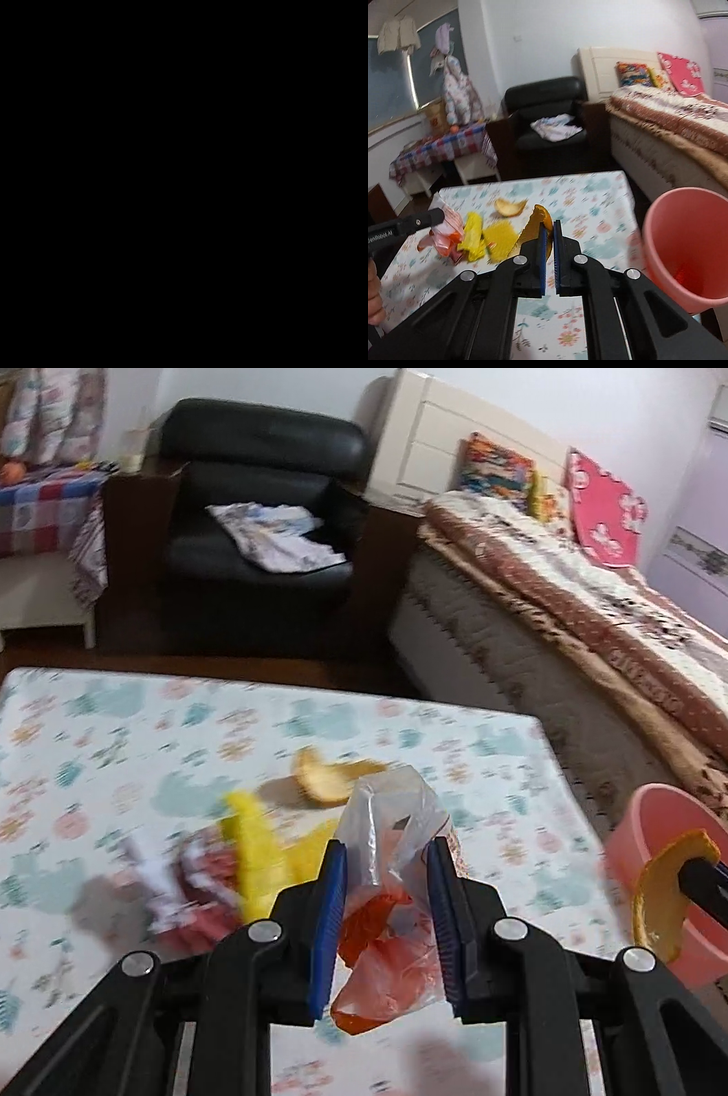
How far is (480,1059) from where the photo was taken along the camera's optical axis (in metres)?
0.171

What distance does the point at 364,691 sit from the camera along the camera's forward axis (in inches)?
52.03

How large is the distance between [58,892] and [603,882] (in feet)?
1.268

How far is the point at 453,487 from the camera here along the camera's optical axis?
1643 millimetres

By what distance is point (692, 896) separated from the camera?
139mm

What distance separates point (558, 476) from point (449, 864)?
234.8 cm

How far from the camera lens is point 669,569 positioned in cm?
239.0

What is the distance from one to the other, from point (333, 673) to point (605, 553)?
165.2 cm

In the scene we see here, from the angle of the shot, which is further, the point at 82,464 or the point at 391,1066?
the point at 82,464

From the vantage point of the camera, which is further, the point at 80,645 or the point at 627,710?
the point at 80,645

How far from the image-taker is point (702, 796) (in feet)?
1.636

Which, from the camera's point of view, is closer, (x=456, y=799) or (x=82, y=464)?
(x=456, y=799)

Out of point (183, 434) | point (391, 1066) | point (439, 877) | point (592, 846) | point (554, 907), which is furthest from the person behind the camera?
point (183, 434)

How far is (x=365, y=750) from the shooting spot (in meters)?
0.348

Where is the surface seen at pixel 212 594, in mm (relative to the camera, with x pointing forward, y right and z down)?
(1081, -421, -379)

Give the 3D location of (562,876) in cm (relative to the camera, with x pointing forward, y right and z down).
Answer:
(29.3, 15.5, 11.3)

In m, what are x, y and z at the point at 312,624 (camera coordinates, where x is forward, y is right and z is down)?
(1.261, -0.161, -0.325)

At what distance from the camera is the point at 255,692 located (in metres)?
0.350

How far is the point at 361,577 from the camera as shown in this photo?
1.215 meters

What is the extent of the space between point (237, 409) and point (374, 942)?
1.745m

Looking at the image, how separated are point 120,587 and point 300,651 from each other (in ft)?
1.937

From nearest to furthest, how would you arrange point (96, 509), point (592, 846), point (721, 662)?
point (592, 846) → point (721, 662) → point (96, 509)

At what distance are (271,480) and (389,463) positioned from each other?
51.3 cm
